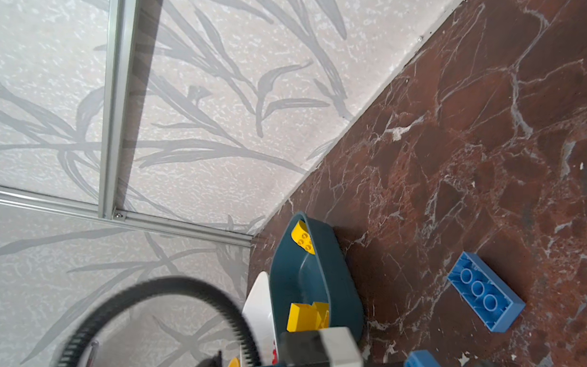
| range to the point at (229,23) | 52.0 cm |
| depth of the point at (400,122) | 47.1 cm |
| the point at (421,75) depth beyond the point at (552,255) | 21.7 cm |
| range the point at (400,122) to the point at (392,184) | 9.1 cm |
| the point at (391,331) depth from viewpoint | 38.7 cm |
